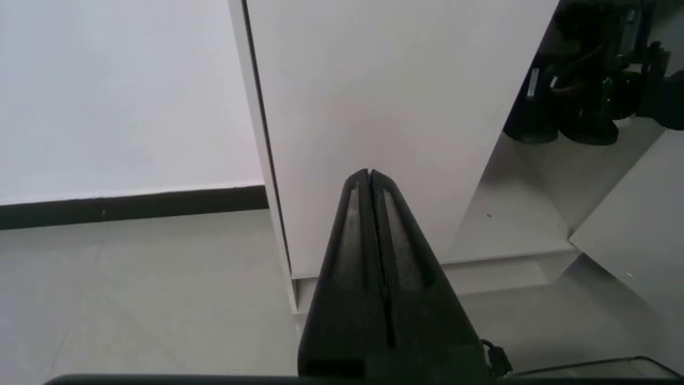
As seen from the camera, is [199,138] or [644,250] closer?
[644,250]

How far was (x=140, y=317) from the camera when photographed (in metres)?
0.58

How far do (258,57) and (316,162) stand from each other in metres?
0.11

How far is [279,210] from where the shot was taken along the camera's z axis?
37.2 cm

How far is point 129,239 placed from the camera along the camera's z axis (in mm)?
667

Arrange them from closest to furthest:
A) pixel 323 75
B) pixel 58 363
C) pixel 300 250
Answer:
pixel 323 75
pixel 300 250
pixel 58 363

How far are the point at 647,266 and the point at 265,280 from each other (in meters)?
0.57

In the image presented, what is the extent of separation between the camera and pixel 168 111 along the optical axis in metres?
0.55

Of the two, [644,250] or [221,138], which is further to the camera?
[221,138]

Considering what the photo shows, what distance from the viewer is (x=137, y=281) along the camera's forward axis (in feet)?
2.03

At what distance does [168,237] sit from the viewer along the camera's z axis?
0.67 meters

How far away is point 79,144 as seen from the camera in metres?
0.58

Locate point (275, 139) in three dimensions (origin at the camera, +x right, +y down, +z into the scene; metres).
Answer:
(-0.058, -0.049, 0.303)

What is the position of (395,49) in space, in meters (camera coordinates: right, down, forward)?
(0.041, -0.111, 0.262)

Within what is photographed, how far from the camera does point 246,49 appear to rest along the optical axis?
24.3cm

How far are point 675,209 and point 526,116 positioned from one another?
212mm

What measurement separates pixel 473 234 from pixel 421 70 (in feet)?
1.13

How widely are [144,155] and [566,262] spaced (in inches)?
29.61

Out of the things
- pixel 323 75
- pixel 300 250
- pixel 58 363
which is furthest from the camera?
pixel 58 363

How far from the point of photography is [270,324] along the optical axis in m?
0.58

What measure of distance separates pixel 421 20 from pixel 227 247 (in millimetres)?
545

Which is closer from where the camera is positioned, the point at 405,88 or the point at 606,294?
the point at 405,88

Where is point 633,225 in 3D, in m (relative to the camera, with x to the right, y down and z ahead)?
(0.388, 0.038, 0.456)
